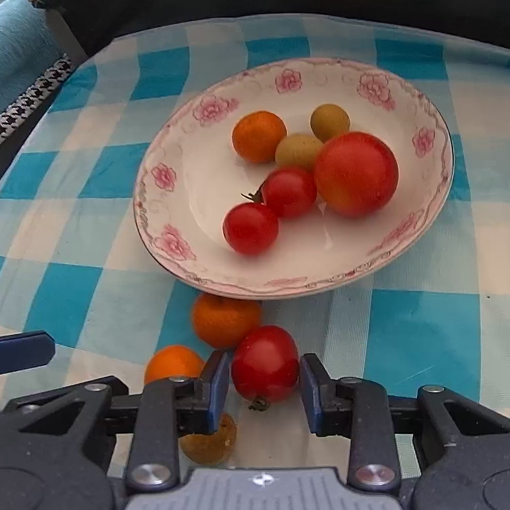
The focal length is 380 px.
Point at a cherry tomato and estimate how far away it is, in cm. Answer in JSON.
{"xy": [265, 357], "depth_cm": 13.9}
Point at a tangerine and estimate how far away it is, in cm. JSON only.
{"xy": [257, 135], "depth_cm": 22.1}
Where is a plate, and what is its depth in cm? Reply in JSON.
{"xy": [192, 177], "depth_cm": 24.3}
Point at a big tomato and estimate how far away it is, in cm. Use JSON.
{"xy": [356, 168], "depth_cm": 17.4}
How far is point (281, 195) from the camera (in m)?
0.198
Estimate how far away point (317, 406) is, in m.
0.100
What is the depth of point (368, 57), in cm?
26.9
